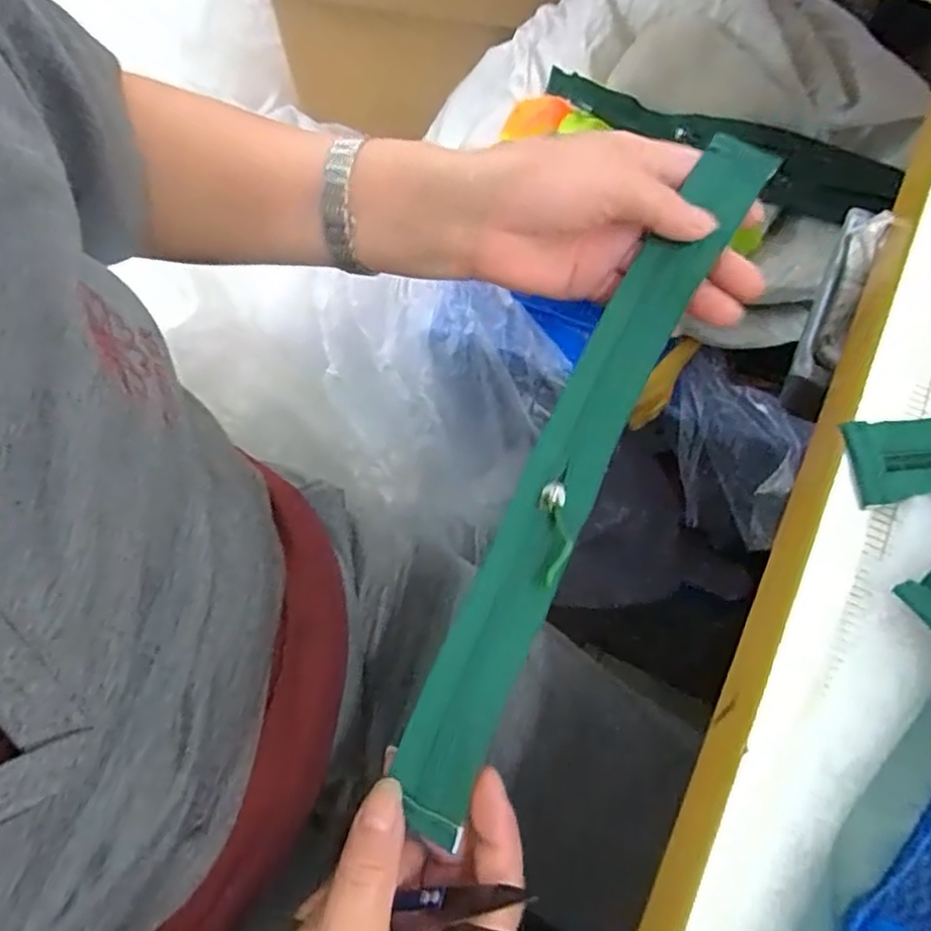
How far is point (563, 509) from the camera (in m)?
0.263
